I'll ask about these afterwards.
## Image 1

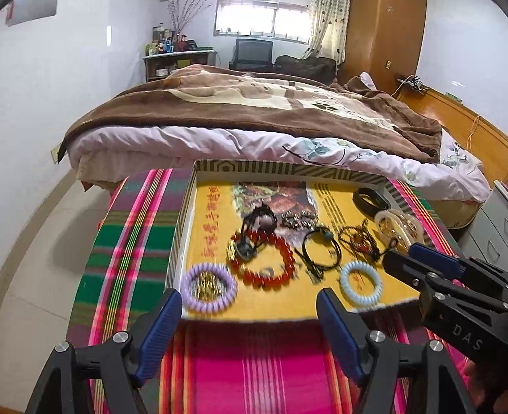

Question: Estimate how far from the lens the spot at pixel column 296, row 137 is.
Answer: approximately 64.0 centimetres

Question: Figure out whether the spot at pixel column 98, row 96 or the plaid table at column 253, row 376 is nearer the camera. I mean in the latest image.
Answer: the plaid table at column 253, row 376

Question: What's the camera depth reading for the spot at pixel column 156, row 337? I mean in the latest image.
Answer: approximately 7.4 centimetres

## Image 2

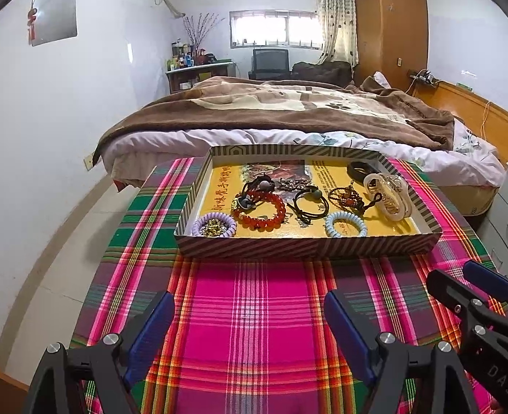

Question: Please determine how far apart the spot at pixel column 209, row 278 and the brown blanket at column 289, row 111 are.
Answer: approximately 84.6 centimetres

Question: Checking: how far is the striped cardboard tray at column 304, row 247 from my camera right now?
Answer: approximately 21.8 centimetres

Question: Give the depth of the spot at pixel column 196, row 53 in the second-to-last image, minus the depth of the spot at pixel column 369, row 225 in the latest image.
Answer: 166.5 centimetres

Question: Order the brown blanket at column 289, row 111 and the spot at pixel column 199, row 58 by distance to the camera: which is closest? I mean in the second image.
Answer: the brown blanket at column 289, row 111

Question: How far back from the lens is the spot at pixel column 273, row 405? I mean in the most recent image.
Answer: approximately 11.7 centimetres

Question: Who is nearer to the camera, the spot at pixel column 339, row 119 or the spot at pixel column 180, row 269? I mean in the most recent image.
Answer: the spot at pixel column 180, row 269

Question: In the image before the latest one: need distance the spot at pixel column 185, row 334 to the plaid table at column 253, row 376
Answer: approximately 6.9 centimetres

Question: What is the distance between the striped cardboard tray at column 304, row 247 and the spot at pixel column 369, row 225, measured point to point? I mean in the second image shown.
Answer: approximately 11.5 centimetres

